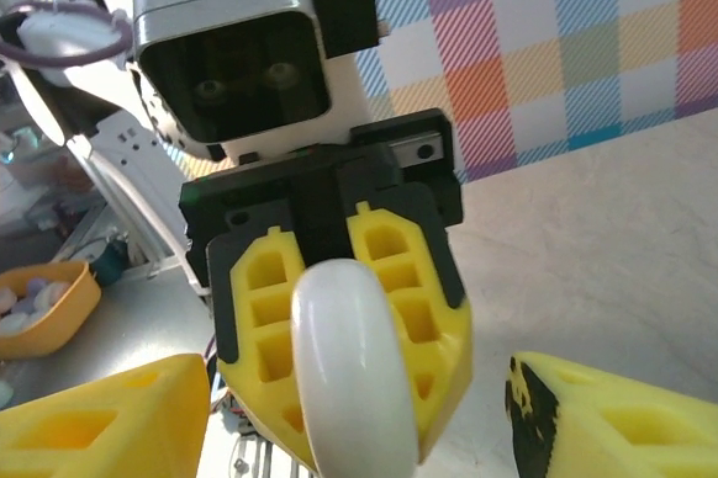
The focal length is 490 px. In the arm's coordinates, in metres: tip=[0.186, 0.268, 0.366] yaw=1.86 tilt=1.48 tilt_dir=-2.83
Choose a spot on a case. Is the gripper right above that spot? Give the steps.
Case: at (354, 380)
Spot straight below the gripper: (356, 378)
Offset right in the image ~ 0.002 m
Offset up in the image ~ -0.007 m
Image right, in the arm's axes = (cos(yaw), sin(yaw)) = (cos(1.86), sin(1.86)) = (-0.285, 0.958)
Image up, in the arm's axes = (-sin(yaw), cos(yaw)) = (-0.958, -0.285)
Move = offset right * image right + offset up * image up = 0.002 * (-0.285, 0.958) + (-0.007) * (-0.958, -0.285) = (0.006, 0.004) m
Target = tip + move = (0.186, 0.268) + (0.006, 0.004) = (0.192, 0.272) m
Distance to move = sqrt(0.006**2 + 0.004**2) = 0.007 m
Lined up (within 0.02 m)? 0.007 < 0.02, so yes
